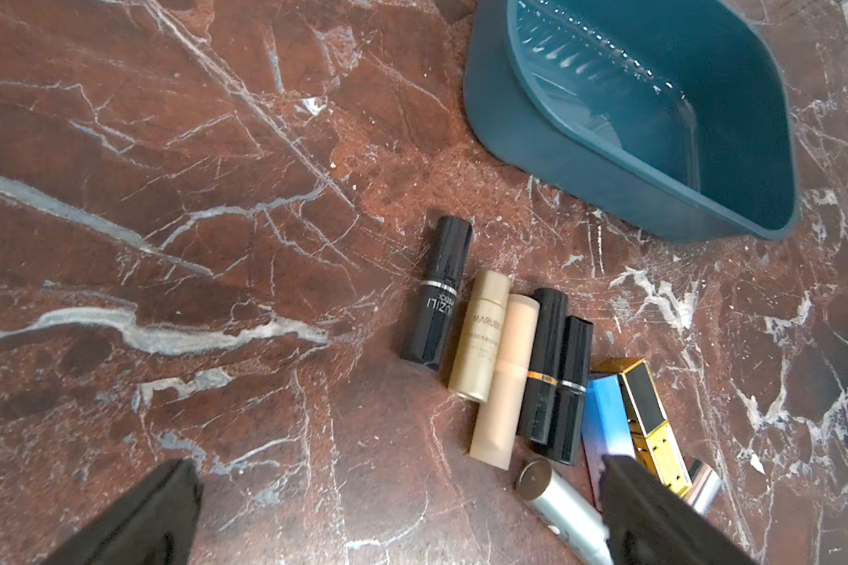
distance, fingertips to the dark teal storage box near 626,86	34.8 cm.
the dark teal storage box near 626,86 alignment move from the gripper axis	Right by 18.7 cm, then up by 4.3 cm.
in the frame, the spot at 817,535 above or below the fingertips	Below.
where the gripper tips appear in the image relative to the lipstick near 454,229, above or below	Below.
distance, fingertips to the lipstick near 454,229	14.3 cm.
